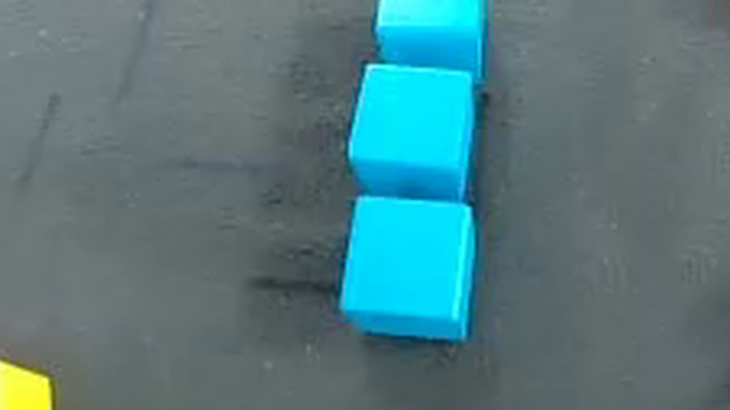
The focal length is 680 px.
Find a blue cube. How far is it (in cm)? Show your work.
Pixel: (408, 279)
Edge pixels: (348, 261), (474, 274)
Apparent size = √((474 − 348)² + (274 − 261)²) = 127 px
True size ≈ 3.1 cm
Depth = focal length × true size / apparent size = 680 × 3.1 / 127 = 16.6 cm
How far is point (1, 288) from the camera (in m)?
0.205
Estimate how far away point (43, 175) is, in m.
0.221
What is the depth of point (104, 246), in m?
0.208
